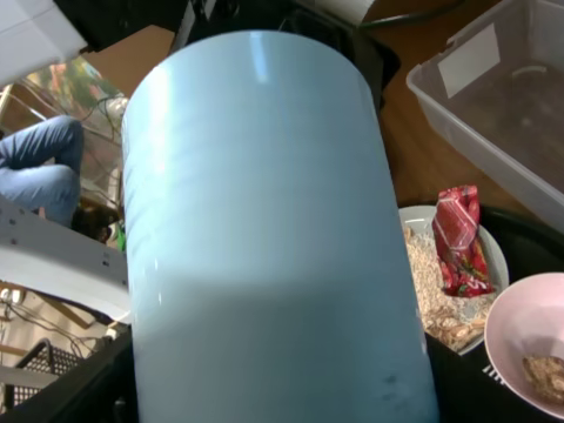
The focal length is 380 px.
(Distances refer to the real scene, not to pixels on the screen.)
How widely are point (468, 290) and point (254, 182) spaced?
1.272 ft

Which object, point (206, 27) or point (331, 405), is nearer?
point (331, 405)

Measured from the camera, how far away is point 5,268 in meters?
0.319

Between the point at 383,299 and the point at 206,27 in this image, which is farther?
the point at 206,27

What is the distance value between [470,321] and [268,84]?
39.2cm

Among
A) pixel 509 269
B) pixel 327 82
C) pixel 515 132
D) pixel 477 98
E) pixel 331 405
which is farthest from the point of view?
pixel 477 98

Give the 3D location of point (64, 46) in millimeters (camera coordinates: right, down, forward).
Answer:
(-114, -87, 196)

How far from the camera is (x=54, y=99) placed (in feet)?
7.600

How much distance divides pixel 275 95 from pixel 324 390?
5.5 centimetres

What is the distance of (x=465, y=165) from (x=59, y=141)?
5.564 ft

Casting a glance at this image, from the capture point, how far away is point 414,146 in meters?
0.552

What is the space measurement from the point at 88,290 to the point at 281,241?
36.4 cm

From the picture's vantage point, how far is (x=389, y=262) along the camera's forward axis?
77 millimetres

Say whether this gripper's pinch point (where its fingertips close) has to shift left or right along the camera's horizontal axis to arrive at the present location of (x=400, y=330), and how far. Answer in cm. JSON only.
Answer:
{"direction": "right", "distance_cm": 2.4}

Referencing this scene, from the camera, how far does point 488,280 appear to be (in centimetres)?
39.1

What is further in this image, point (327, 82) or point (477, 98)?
point (477, 98)

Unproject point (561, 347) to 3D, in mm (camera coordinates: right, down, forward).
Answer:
(255, 124, 350)

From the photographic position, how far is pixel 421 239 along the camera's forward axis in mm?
458

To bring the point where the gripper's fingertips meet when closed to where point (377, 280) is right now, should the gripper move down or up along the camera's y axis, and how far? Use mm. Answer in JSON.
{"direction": "up", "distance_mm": 22}

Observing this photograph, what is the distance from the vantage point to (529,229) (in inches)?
15.86

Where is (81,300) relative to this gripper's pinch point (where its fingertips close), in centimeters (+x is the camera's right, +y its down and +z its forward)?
(-19.8, 5.4, 28.0)

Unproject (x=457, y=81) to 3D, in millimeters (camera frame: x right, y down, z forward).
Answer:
(240, -177, 522)

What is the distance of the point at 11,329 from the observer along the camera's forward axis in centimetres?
225.0

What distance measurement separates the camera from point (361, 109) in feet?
0.290

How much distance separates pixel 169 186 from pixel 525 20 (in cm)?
59.3

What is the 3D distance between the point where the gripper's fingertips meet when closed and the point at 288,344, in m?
0.034

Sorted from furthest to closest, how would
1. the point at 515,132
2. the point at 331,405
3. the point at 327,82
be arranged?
the point at 515,132 → the point at 327,82 → the point at 331,405
